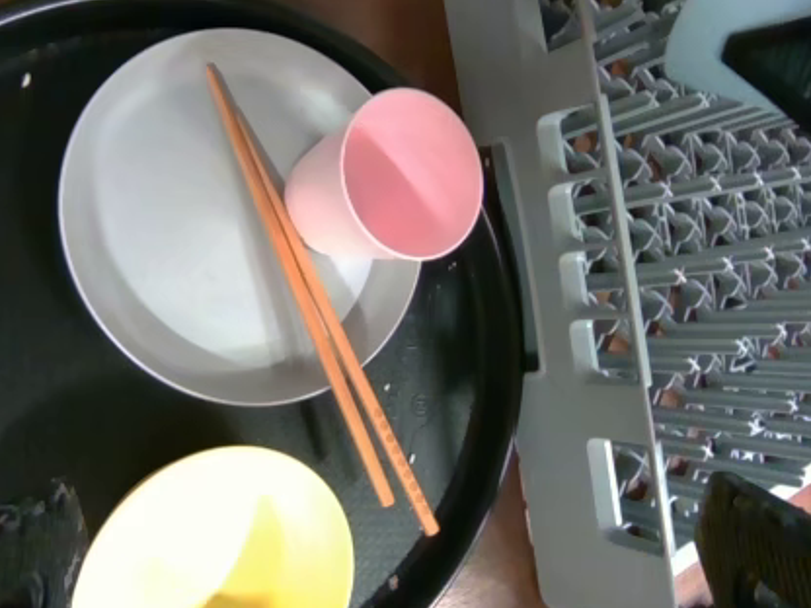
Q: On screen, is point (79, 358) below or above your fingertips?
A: above
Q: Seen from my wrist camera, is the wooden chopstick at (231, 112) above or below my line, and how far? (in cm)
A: 1.0 up
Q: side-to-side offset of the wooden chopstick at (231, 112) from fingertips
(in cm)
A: 8.4 left
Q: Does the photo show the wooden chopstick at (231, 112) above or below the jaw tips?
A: above
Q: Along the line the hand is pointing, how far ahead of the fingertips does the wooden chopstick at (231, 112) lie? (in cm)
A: 25.8
